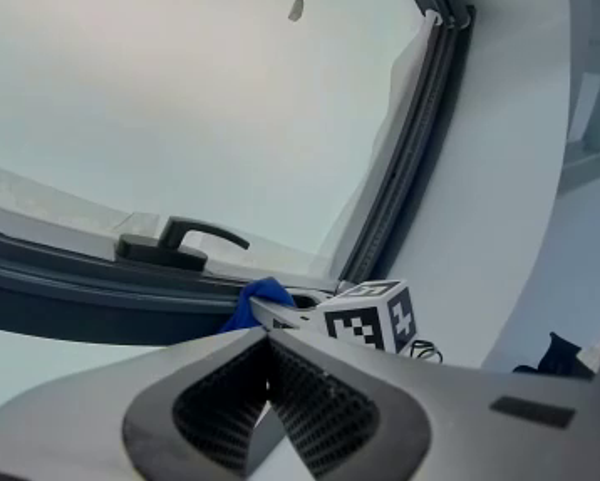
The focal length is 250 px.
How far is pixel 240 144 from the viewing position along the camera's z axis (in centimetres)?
32.5

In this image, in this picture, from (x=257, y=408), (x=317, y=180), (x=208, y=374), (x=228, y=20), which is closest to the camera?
(x=208, y=374)

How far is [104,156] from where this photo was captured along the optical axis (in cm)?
22.0

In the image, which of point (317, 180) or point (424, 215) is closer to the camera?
point (317, 180)

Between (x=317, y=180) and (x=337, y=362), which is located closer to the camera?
(x=337, y=362)

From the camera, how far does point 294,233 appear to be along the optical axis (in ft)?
1.542

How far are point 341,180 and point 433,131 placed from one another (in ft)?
0.856

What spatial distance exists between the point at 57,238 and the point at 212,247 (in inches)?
8.22

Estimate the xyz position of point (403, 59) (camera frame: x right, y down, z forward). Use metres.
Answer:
(0.246, -0.396, 0.472)

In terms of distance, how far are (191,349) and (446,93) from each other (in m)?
0.694

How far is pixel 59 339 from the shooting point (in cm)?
20.1

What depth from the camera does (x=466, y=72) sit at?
495 mm

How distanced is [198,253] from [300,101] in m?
0.276

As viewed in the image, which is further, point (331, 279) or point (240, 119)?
point (331, 279)

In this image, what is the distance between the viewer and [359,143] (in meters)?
0.484

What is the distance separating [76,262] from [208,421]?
22.8cm

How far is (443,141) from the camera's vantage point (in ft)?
1.720

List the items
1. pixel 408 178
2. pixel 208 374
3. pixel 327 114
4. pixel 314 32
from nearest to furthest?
pixel 208 374 → pixel 314 32 → pixel 327 114 → pixel 408 178

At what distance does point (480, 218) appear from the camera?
45.6cm

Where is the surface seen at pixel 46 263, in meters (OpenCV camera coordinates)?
(-0.240, 0.033, 0.175)

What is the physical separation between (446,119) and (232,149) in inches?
19.88

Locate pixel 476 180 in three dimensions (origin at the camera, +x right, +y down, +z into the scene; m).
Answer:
(0.367, -0.112, 0.469)

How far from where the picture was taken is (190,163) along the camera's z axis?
29.0 centimetres
